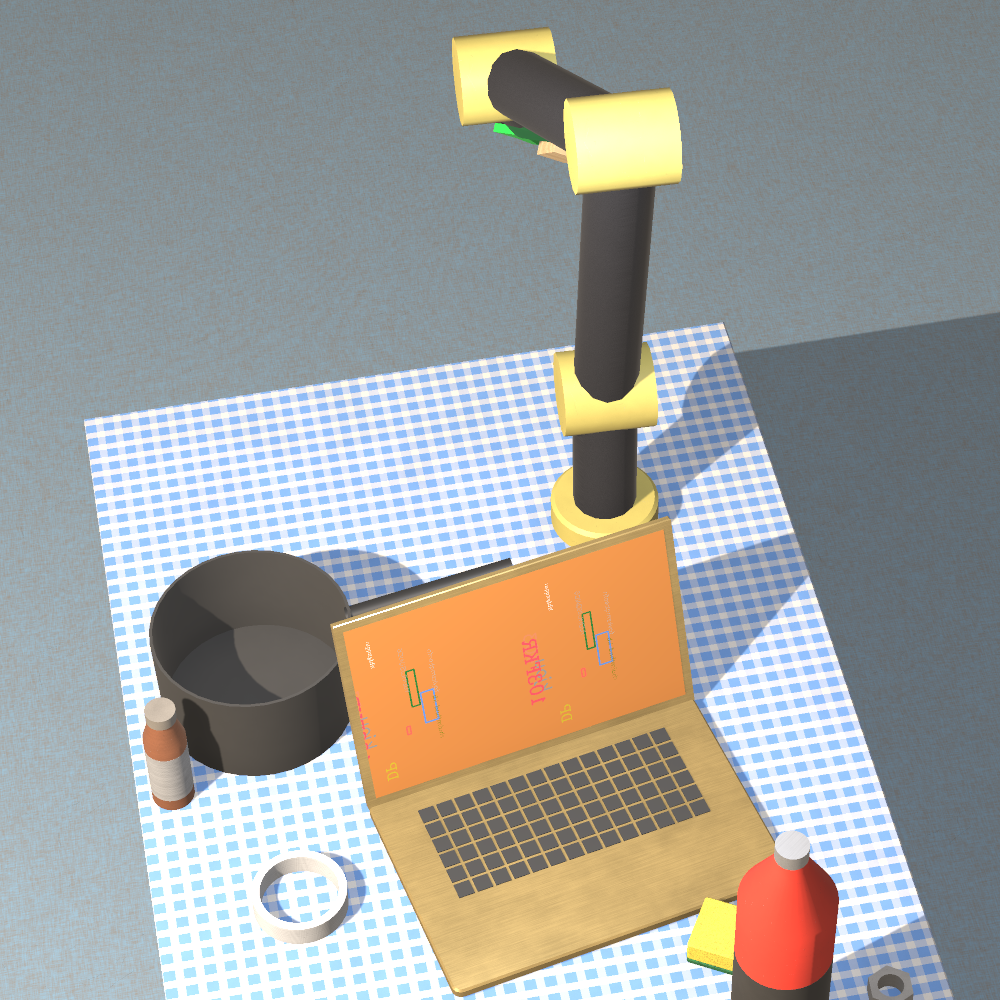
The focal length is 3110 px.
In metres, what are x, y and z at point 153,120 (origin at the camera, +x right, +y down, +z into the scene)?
(-0.528, -0.578, 4.743)

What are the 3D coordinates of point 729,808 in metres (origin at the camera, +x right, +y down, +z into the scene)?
(0.224, 0.301, 3.035)

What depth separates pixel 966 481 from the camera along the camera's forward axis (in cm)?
421.6

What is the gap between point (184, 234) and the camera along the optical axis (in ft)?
15.003

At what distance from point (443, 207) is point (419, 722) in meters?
1.708

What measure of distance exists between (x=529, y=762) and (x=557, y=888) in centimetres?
15.3

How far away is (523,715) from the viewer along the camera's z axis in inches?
120.47

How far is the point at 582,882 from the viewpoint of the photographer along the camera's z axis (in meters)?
2.981

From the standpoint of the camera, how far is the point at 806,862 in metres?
2.644

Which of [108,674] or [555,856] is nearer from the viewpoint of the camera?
[555,856]

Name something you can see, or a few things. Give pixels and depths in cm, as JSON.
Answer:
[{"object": "laptop", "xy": [545, 758], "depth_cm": 308.1}, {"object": "nut", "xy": [892, 980], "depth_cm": 290.2}]

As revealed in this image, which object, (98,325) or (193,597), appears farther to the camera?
(98,325)

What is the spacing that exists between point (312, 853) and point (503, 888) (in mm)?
187

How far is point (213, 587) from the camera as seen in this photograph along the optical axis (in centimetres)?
315.3

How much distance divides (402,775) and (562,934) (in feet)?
0.759

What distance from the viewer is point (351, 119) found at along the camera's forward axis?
473.4 centimetres

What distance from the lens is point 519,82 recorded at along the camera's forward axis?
293.1 centimetres

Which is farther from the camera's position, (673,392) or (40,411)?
(40,411)
